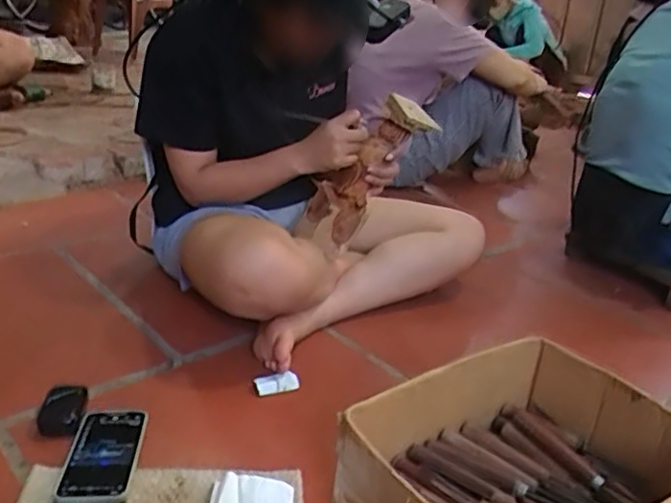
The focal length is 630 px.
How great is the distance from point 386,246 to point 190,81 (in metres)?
0.434

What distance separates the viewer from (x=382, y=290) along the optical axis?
111.1 cm

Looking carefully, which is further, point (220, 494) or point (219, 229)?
point (219, 229)

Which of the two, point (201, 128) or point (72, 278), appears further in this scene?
point (72, 278)

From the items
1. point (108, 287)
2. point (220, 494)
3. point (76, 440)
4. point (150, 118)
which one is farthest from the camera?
point (108, 287)

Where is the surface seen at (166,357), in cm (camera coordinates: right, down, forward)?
(-25.5, 16.1, 95.0)

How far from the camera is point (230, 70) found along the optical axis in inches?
38.45

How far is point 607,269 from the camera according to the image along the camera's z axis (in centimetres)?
129.8

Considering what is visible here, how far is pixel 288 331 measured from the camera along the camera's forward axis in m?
0.905

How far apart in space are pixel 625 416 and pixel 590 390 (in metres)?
0.046

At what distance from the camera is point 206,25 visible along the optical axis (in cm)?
96.1

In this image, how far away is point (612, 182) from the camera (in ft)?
4.004

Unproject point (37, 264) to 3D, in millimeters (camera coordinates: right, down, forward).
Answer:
(-564, 25, 1189)

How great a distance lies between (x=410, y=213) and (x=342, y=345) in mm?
312

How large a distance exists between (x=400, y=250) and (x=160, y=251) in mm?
435

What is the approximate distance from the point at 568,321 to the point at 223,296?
0.714 m

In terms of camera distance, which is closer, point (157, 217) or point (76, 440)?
point (76, 440)

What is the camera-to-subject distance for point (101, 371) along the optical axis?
0.939m

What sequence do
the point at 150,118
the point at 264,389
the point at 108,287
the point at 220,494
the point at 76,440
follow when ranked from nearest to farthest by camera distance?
the point at 220,494
the point at 76,440
the point at 264,389
the point at 150,118
the point at 108,287

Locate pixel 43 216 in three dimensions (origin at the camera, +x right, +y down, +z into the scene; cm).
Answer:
(-63.3, -7.7, 136.0)

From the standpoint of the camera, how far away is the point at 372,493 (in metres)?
0.583

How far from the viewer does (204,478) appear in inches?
28.46

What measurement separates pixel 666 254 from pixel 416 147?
0.743 metres
